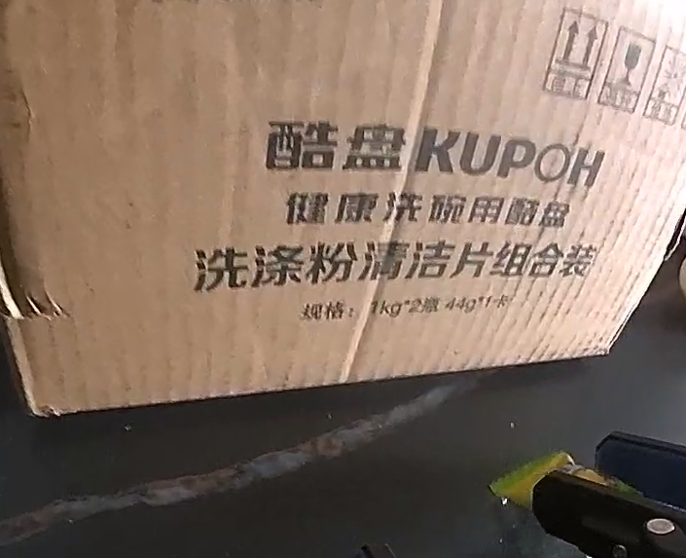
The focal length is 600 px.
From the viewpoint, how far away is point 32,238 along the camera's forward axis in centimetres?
12.1

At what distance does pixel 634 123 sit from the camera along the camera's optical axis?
16.0 centimetres

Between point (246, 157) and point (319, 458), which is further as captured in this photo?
point (319, 458)

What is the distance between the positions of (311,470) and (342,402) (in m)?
0.029

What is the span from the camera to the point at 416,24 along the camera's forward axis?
0.123m

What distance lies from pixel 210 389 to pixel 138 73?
0.326 feet

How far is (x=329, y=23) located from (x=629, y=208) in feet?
0.395

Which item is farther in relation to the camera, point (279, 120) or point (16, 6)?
point (279, 120)

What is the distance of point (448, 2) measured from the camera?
0.398 feet

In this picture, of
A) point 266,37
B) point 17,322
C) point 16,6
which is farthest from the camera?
point 17,322

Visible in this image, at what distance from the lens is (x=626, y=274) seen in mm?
206

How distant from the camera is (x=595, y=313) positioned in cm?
21.5

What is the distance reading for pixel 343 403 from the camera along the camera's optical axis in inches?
7.77

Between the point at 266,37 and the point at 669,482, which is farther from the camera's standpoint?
the point at 669,482

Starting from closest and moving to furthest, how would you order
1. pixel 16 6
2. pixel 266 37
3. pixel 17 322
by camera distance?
pixel 16 6 < pixel 266 37 < pixel 17 322

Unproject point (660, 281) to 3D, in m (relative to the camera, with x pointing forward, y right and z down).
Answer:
(0.316, 0.188, -0.008)

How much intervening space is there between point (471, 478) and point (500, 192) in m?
0.090

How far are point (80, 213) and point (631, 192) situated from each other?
0.536 ft

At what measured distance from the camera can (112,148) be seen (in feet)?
0.381

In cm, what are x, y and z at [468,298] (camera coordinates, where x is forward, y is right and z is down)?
(18.5, 3.9, 0.5)

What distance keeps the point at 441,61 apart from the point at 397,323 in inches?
3.22

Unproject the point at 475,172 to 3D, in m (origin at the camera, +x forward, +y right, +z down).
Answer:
(0.154, 0.036, -0.028)

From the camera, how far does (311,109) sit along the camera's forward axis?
0.419ft
